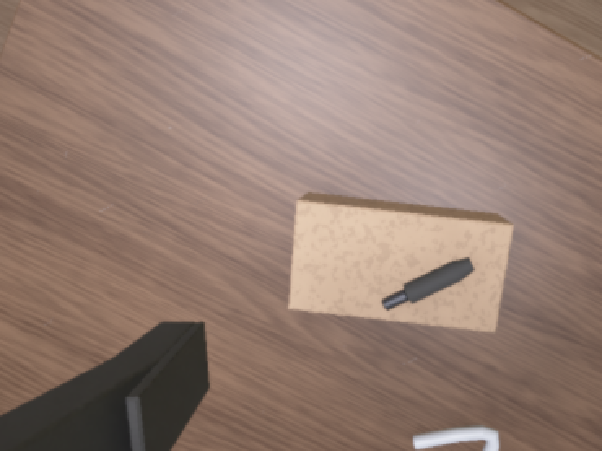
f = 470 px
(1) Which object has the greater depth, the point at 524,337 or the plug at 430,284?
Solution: the point at 524,337
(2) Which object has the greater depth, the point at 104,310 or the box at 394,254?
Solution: the point at 104,310
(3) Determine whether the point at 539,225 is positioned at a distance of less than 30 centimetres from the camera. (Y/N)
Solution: Y
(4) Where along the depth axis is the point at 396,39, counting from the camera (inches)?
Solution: 8.1 inches
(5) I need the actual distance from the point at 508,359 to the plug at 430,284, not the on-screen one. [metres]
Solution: 0.078 metres
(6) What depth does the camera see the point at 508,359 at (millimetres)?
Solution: 222 millimetres
